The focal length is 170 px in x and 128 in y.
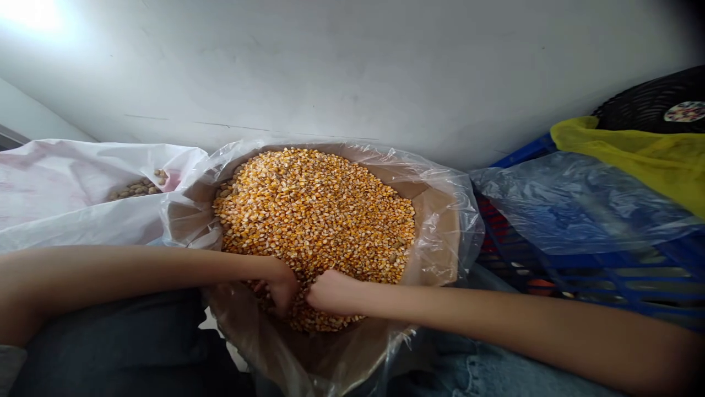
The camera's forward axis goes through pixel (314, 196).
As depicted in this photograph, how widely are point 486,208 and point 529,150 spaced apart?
0.18 meters

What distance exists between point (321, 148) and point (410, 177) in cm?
21.6

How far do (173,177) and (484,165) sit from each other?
807mm

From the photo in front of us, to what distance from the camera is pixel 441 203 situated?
1.083ft

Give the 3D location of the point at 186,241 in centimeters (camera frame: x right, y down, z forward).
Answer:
(-18.4, 8.6, 25.0)

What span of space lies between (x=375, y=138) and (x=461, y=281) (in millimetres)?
367

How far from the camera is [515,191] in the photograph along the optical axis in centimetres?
31.4

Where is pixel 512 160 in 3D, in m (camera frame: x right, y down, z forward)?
(0.421, -0.104, 0.367)

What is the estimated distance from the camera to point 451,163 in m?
0.44

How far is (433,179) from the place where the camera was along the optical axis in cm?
34.5

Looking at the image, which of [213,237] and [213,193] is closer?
[213,237]

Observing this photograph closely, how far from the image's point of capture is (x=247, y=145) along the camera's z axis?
0.35 meters

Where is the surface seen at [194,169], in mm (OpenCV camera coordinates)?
(-212, -64, 307)

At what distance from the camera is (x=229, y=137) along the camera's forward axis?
1.508ft

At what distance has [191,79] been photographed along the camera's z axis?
0.32 meters

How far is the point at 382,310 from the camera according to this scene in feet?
0.66

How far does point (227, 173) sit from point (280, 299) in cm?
29.0

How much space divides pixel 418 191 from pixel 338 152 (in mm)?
232

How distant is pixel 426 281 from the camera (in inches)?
10.14
